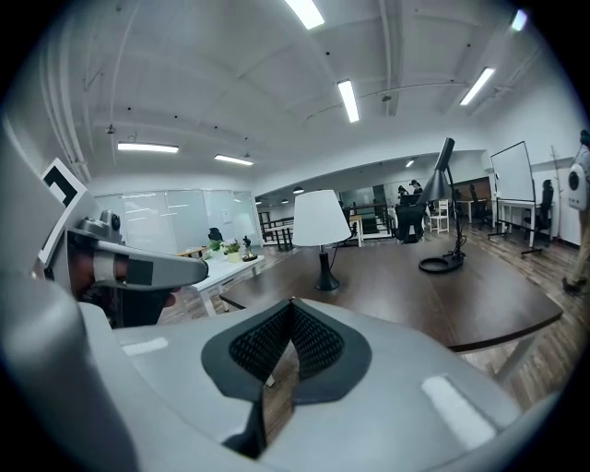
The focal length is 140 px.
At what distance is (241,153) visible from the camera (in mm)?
4325

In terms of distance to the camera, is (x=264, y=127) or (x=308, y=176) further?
(x=308, y=176)

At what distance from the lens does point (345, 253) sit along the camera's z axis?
0.855m

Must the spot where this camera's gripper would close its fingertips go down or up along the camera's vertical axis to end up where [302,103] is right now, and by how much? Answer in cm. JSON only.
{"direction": "up", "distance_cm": 308.8}

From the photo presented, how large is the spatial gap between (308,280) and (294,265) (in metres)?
0.232

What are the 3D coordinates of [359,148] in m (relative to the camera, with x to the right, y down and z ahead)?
(1.858, -2.358, 3.415)

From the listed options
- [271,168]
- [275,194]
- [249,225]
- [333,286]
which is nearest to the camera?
[333,286]

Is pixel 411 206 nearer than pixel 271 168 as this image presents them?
Yes

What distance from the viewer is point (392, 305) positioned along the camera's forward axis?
0.323 meters

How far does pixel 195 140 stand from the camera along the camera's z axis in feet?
9.579

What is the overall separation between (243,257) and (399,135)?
4.621 metres

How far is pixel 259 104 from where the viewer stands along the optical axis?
2.465 meters

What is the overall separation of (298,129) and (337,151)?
137.3cm

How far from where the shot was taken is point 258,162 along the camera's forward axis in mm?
5089

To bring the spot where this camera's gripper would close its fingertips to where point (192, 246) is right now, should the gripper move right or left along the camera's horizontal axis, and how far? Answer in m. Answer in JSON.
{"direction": "left", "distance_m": 2.743}

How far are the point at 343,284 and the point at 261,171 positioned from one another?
5491 millimetres

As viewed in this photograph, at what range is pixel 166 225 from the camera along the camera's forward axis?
2.736m

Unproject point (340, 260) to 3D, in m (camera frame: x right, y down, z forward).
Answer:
(0.269, 0.165, 0.767)

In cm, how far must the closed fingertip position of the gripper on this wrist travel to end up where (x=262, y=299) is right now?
46.4

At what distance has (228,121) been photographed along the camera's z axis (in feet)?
9.046

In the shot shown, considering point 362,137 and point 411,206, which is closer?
point 411,206

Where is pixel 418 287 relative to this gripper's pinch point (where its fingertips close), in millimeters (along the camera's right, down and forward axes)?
(420, 132, 248)

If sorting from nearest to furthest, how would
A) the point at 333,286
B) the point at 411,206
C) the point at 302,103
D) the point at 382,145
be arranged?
the point at 333,286 → the point at 411,206 → the point at 302,103 → the point at 382,145

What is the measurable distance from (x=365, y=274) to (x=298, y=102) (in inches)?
149.77

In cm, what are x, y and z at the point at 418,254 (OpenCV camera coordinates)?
(63.8, 11.9, 57.1)

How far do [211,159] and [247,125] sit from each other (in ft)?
5.554

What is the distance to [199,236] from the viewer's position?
3498 mm
